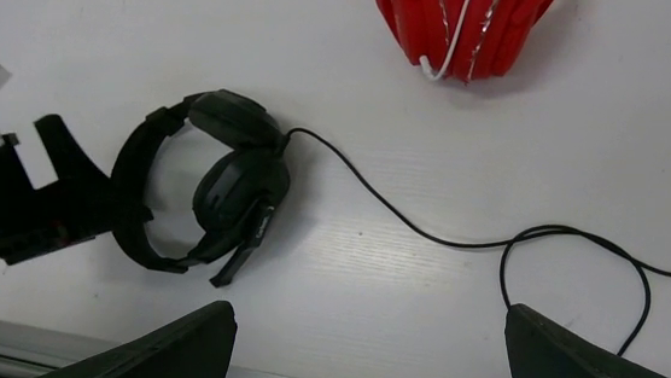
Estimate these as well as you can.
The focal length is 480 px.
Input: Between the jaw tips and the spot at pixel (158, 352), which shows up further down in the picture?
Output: the spot at pixel (158, 352)
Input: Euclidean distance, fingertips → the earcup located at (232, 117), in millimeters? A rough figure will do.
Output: 306
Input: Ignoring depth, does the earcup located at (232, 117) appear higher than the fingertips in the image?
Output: yes
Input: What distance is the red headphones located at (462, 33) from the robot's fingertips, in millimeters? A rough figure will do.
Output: 274
